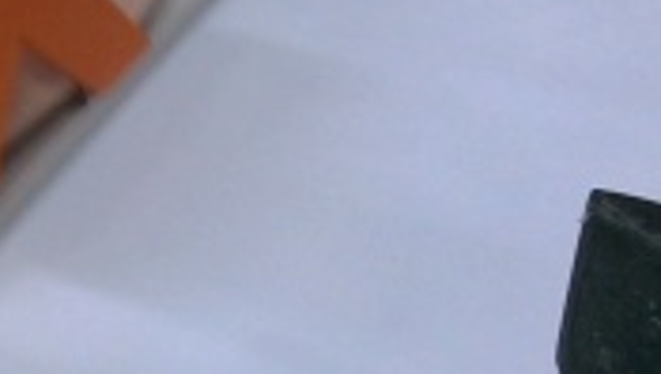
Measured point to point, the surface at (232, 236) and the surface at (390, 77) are 101 millimetres apart.
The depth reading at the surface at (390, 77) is 326 millimetres.
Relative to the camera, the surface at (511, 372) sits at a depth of 231 millimetres.
